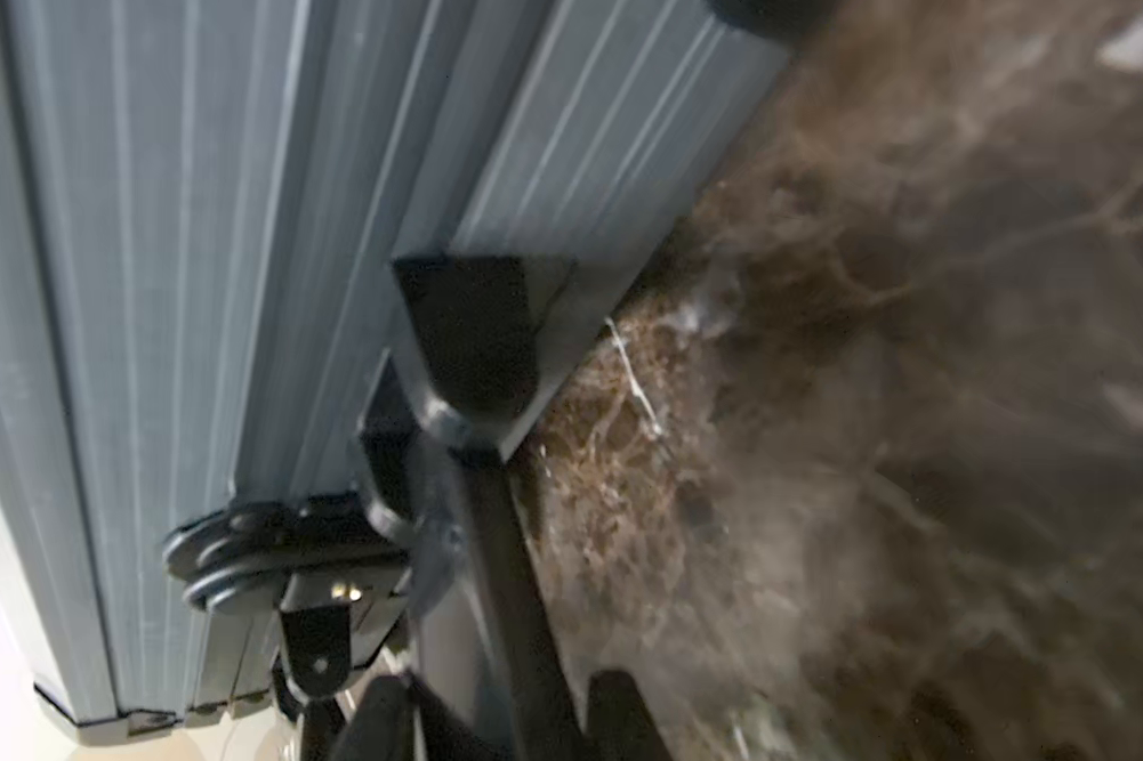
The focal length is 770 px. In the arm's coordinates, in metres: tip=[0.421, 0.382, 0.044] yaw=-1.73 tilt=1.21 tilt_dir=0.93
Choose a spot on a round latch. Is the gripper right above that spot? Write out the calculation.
Round latch: at (242, 556)
Where the gripper would land: (716, 662)
Error right in the image ~ -0.042 m
Error up in the image ~ 0.008 m
Image right, in the arm's axes = (cos(yaw), sin(yaw)) = (cos(-1.73), sin(-1.73)) = (-0.159, -0.987)
Image up, in the arm's axes = (-sin(yaw), cos(yaw)) = (0.987, -0.159)
Move = error right * image right + error up * image up = -0.042 * (-0.159, -0.987) + 0.008 * (0.987, -0.159) = (0.015, 0.040) m
New position = tip + move = (0.421, 0.382) + (0.015, 0.040) = (0.436, 0.422) m
Distance to move = sqrt(0.015**2 + 0.040**2) = 0.043 m
Lined up (within 0.02 m)? 0.043 >= 0.02, so no
